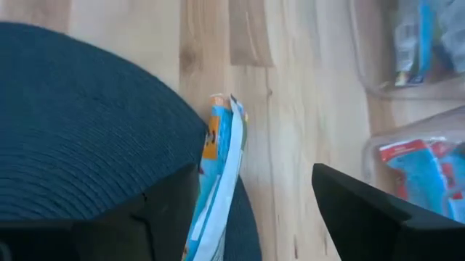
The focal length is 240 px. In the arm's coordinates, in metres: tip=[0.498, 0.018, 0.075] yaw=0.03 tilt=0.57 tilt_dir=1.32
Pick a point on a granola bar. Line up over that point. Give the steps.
Granola bar: pixel (217, 167)
Where the gripper would land: (234, 173)
Offset right in the picture: about -0.011 m
Offset up in the picture: about 0.004 m
Picture right, in the arm's axes = (cos(yaw), sin(yaw)) = (cos(0.03), sin(0.03)) = (1.000, 0.030)
Picture up, in the arm's axes = (-sin(yaw), cos(yaw)) = (-0.030, 1.000)
Move = offset right * picture right + offset up * picture up = -0.011 * (1.000, 0.030) + 0.004 * (-0.030, 1.000) = (-0.011, 0.004) m
New position = tip + move = (0.498, 0.018) + (-0.011, 0.004) = (0.487, 0.022) m
Length of the move = sqrt((-0.011)^2 + 0.004^2) = 0.012 m
Already lined up (within 0.02 m)? 0.012 < 0.02, so yes
